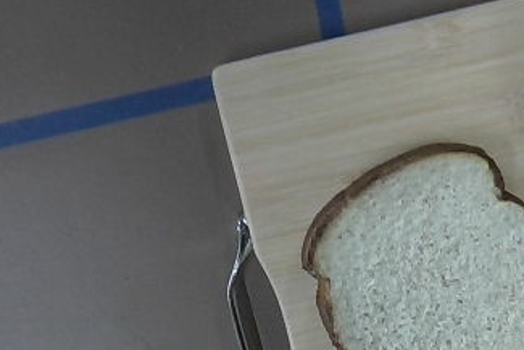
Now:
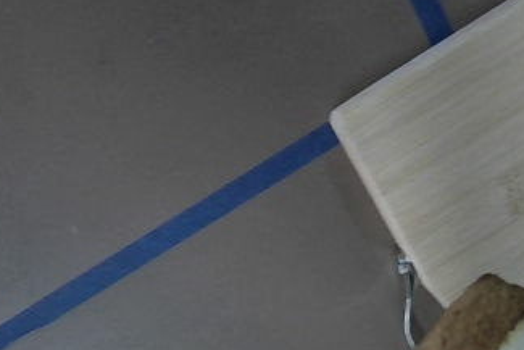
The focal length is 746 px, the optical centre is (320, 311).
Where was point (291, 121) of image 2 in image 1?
[177, 62]
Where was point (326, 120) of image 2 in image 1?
[209, 73]
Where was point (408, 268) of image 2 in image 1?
[243, 230]
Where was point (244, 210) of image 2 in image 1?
[113, 128]
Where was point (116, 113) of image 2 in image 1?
[22, 0]
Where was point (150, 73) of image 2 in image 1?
out of view
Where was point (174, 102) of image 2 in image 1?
[77, 8]
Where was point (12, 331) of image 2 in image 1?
out of view
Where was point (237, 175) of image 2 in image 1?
[115, 93]
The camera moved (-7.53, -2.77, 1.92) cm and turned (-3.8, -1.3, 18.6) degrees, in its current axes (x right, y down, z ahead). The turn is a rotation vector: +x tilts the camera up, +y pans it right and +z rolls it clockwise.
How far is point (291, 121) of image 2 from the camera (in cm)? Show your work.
Same point in image 1: (177, 62)
Lens distortion: small
Without the rotation = (177, 62) rotated by (3.8, 1.3, -18.6) degrees = (110, 66)
Disparity in x = 110 − 291 = -181 px
Pixels from centre = 110 − 320 = -210 px
Depth = (focal length × move right − pixels from centre × move ahead) ÷ disparity = (746 × (-7.53) − (-210) × 1.92) ÷ (-181) = (-5617.38 − (-403.2)) ÷ (-181) = -5214.18 ÷ (-181) = 28.8 cm
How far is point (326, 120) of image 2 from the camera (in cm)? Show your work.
Same point in image 1: (209, 73)
Lens distortion: small
Without the rotation = (209, 73) rotated by (3.8, 1.3, -18.6) degrees = (144, 66)
Disparity in x = 144 − 326 = -182 px
Pixels from centre = 144 − 320 = -176 px
Depth = (focal length × move right − pixels from centre × move ahead) ÷ disparity = (746 × (-7.53) − (-176) × 1.92) ÷ (-182) = (-5617.38 − (-337.92)) ÷ (-182) = -5279.46 ÷ (-182) = 29.0 cm
